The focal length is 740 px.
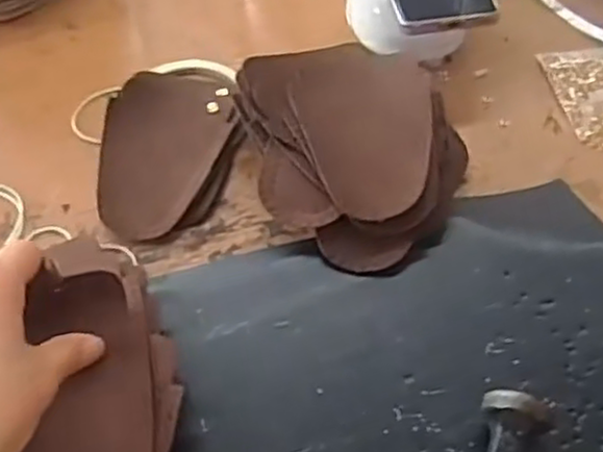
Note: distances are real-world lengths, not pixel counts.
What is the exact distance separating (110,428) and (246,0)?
386 mm

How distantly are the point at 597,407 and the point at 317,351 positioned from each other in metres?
0.157

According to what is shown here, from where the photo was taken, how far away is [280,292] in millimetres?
442

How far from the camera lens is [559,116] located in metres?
0.543

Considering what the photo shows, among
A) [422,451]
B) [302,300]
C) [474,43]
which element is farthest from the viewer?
[474,43]

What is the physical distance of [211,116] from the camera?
532mm

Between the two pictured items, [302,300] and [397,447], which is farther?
[302,300]

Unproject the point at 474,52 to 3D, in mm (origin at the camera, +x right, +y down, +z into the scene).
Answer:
(139, -139, 583)

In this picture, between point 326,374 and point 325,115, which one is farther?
point 325,115

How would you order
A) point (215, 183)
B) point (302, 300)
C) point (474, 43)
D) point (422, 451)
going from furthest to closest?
point (474, 43) > point (215, 183) > point (302, 300) > point (422, 451)

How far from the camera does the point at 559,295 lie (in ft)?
1.435

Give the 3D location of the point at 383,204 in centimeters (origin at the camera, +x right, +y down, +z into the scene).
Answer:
(5.0, -1.3, 44.4)

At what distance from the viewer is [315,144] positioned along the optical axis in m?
0.465

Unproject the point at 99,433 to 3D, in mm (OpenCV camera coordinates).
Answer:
(-97, 100, 367)

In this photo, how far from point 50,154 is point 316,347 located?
24.4 cm

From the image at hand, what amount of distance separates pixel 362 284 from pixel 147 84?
22.8cm

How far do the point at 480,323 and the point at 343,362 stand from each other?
83mm

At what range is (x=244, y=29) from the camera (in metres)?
0.603

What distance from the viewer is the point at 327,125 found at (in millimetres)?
469

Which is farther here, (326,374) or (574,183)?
(574,183)

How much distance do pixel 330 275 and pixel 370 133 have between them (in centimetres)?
9.2

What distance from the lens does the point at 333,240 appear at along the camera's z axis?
44.8 cm

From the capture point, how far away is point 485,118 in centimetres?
55.0
